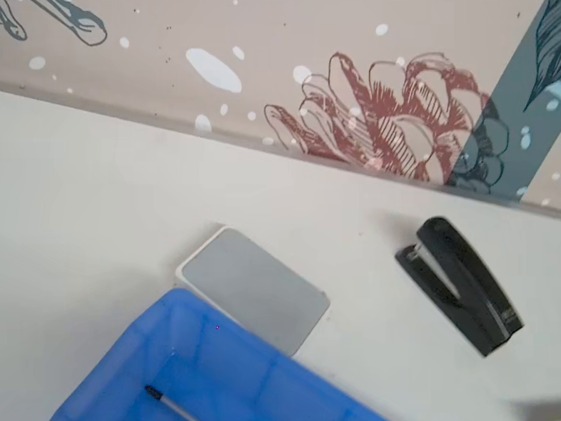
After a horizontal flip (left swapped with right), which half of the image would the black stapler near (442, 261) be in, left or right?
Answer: left
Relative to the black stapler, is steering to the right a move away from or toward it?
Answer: toward
